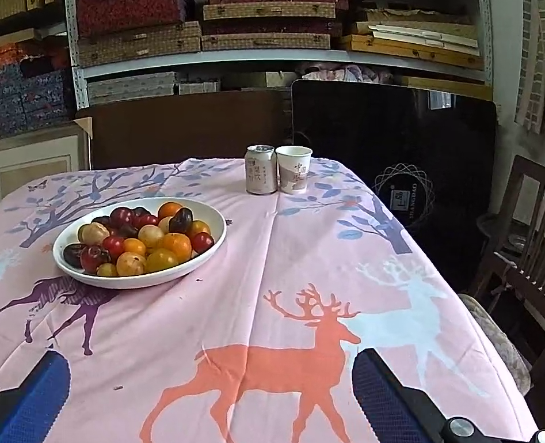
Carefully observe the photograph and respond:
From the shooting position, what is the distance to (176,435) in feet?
0.746

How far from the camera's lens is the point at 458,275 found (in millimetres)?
1596

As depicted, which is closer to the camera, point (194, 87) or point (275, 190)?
point (275, 190)

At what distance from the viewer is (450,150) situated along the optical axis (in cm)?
140.7

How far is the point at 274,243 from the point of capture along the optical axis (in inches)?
20.31

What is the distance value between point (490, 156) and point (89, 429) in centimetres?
173.5

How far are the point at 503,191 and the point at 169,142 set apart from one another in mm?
1555

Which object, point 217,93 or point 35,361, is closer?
point 35,361

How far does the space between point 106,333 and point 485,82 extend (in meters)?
1.848

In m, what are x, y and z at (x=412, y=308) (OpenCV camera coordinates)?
(0.163, 0.094, 0.376)

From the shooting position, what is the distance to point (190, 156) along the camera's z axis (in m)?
1.454

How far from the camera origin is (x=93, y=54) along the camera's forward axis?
1.261 meters

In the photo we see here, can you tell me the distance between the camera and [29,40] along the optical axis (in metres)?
1.325

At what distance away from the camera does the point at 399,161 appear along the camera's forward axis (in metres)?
1.413

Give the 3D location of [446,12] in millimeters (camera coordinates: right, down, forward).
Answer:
(968, -1108, 1482)

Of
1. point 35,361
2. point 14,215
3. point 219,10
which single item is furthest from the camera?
point 219,10

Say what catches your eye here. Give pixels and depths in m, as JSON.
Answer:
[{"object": "can", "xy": [260, 168], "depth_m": 0.690}]

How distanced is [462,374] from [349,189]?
46.6 cm
